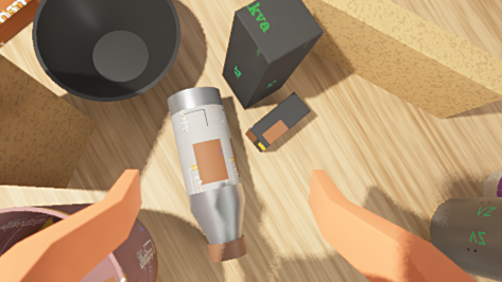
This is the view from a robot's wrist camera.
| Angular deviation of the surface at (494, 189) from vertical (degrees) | 1 deg |
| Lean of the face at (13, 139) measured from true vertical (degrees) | 0 deg |
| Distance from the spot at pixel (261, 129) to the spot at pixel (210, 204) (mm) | 76 millimeters |
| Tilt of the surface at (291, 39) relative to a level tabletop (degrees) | 0 deg |
